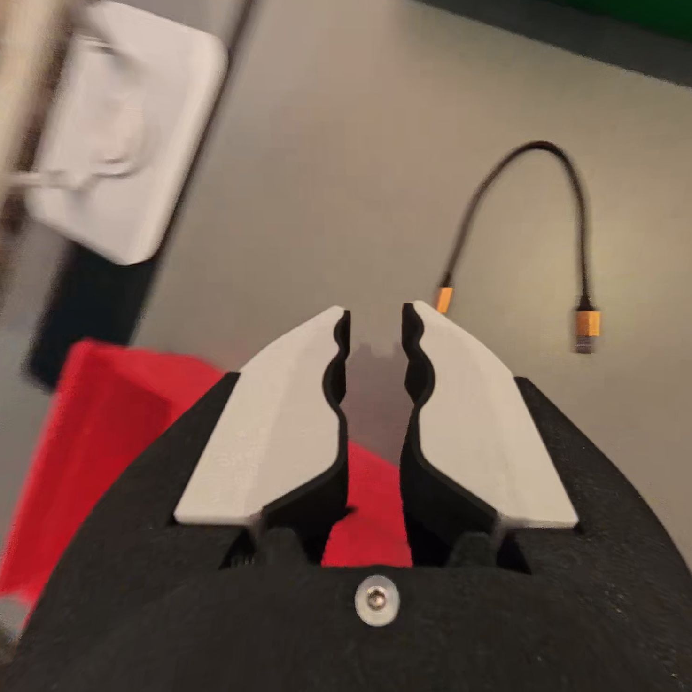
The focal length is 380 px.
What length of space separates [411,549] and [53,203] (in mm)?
481

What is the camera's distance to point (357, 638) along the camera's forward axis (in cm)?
4.7

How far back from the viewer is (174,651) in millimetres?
48

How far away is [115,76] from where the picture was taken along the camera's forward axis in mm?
381

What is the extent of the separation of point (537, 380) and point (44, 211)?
20.01 inches

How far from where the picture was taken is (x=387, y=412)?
309 mm

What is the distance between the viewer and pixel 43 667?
5.1cm

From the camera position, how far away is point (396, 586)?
0.051 meters

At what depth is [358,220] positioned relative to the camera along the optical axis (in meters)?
0.311

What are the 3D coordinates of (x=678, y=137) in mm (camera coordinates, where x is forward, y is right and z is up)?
(229, 226, 141)

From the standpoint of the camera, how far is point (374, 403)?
31.3 cm

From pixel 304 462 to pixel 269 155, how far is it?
0.329m

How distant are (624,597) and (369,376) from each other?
0.264 metres

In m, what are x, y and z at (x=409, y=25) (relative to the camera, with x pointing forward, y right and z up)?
(0.288, 0.053, 0.255)

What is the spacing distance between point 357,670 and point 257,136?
378 millimetres

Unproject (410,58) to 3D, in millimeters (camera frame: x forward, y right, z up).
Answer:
(289, 54, 229)

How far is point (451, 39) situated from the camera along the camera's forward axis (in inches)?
10.92

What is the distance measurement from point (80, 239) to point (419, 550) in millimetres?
438
